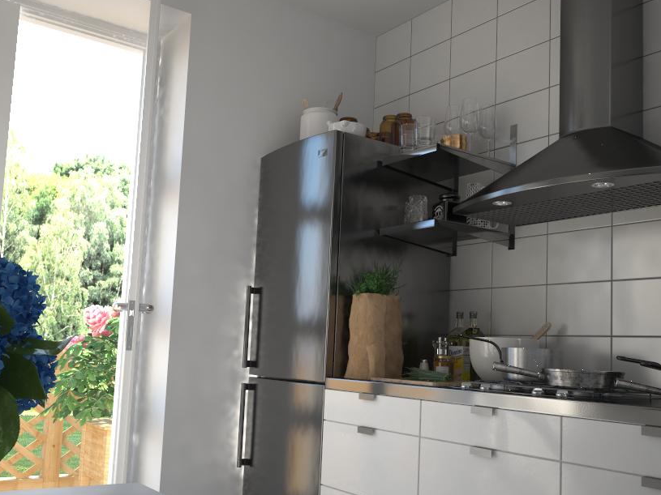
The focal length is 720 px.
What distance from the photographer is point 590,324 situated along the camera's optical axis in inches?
101

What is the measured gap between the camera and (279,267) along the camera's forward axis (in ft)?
9.85

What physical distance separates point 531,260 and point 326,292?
805 mm

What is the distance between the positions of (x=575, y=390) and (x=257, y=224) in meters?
1.66

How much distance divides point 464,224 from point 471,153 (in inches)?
11.2

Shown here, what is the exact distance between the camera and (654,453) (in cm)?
165

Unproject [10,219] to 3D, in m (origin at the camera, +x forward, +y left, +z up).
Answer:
(11.25, 5.07, 0.45)

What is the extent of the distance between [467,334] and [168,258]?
129 centimetres

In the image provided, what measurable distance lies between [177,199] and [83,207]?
9374 mm

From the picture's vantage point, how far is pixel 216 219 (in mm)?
3135

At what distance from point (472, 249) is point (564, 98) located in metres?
0.78

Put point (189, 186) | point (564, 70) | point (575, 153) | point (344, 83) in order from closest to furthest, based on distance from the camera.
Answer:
1. point (575, 153)
2. point (564, 70)
3. point (189, 186)
4. point (344, 83)

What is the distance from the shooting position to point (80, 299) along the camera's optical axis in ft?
38.0

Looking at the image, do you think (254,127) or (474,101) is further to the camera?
(254,127)

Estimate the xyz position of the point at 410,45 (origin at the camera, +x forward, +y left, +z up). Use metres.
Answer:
(3.56, -0.39, 0.98)

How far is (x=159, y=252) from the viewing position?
3.14 metres

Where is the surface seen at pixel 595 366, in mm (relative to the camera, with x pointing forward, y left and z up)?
(2524, -926, -417)

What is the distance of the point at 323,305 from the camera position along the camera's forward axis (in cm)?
275

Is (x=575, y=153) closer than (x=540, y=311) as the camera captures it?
Yes

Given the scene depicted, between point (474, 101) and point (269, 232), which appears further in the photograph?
point (269, 232)

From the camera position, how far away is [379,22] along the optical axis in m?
3.63

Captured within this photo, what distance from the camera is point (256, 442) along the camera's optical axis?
2992 mm

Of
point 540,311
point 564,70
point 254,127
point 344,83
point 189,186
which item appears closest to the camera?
point 564,70
